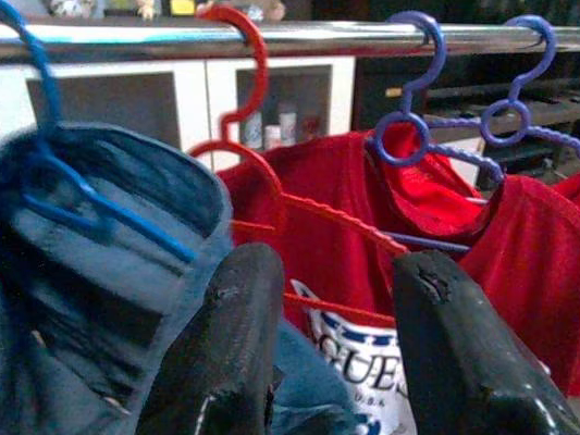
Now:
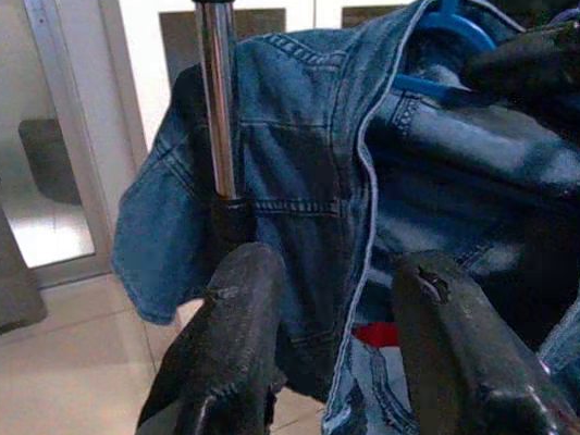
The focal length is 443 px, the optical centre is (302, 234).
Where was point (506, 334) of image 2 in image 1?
on the gripper
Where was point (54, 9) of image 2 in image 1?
out of view
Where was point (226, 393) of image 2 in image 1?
on the gripper
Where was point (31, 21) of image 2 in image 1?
out of view
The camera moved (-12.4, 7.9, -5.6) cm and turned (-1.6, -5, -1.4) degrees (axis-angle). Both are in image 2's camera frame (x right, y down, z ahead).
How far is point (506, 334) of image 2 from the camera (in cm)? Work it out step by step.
Match in image 1: it moves with the camera, so can't triangulate
Depth by eye ≈ 6.7 cm
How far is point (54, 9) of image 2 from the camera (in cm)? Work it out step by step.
Match in image 1: out of view, so can't triangulate
Depth by eye ≈ 99.4 cm
